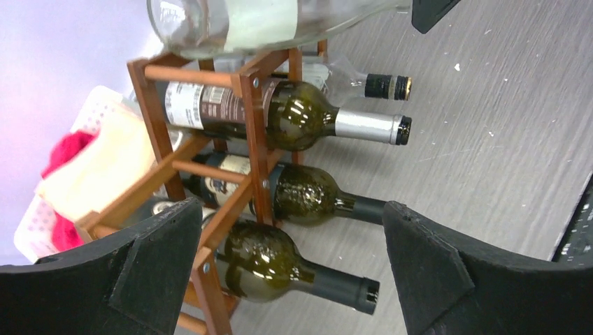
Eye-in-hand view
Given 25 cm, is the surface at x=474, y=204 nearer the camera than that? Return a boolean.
false

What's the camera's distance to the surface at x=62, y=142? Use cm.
Estimated at 48.4 cm.

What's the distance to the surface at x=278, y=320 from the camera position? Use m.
0.431 m.

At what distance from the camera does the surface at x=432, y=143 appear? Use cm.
The camera is 41.7 cm from the surface at x=432, y=143.

